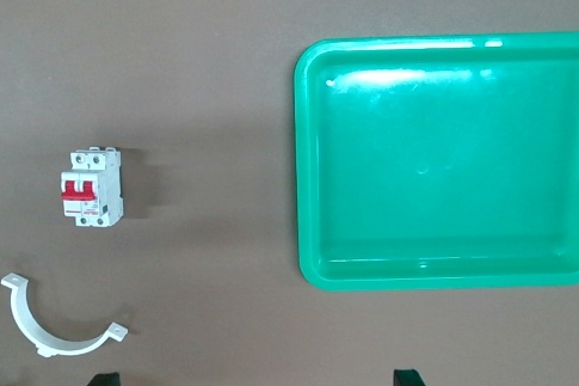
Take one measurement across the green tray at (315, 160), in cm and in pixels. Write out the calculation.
Real size ≈ 26.5 cm
Opposite edges: (461, 35), (468, 287)
Size in the image = √((468 - 461)² + (287 - 35)²) = 252 px
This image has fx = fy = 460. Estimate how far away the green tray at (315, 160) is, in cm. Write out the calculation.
Depth = focal length × real size / size in the image = 460 × 26.5 / 252 = 48.4 cm
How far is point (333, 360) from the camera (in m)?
0.566
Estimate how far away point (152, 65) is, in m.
0.481
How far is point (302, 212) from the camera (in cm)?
49.5
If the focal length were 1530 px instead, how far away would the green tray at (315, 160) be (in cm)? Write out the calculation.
Depth = focal length × real size / size in the image = 1530 × 26.5 / 252 = 160.9 cm
